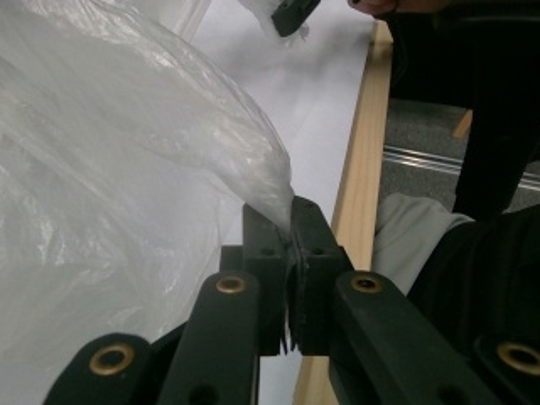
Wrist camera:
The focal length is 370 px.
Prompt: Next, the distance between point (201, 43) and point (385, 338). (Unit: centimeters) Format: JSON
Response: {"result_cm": 37.7}

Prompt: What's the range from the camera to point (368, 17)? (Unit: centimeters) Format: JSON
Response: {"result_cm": 43.1}

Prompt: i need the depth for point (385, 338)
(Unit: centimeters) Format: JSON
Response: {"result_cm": 5.8}

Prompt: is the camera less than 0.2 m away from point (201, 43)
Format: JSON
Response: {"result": false}

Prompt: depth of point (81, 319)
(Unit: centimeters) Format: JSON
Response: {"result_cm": 16.5}

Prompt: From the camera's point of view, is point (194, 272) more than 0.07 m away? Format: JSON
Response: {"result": true}

